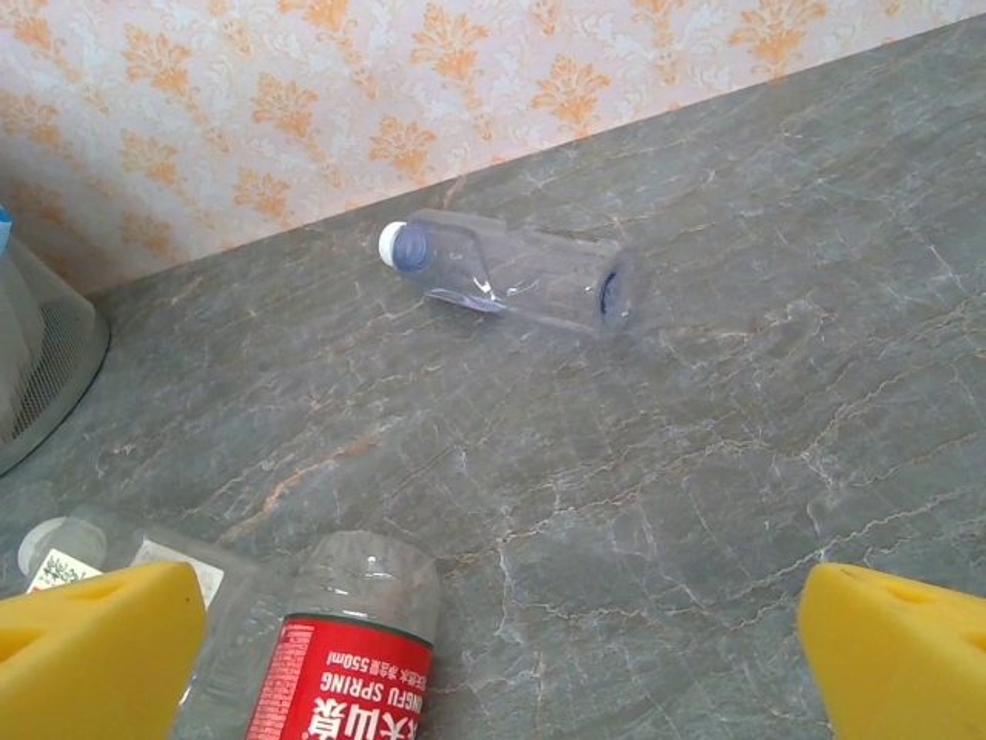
Assuming camera axes x right, y down, z forward, what's the position vector of the red-labelled bottle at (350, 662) with respect to the gripper fingertips, in cm?
-5.7, 7.7, 13.3
Provide the 3D position vector of the white label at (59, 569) in the camera's frame, axes x right, y down, z forward, in cm.
-23.8, 11.1, 32.3
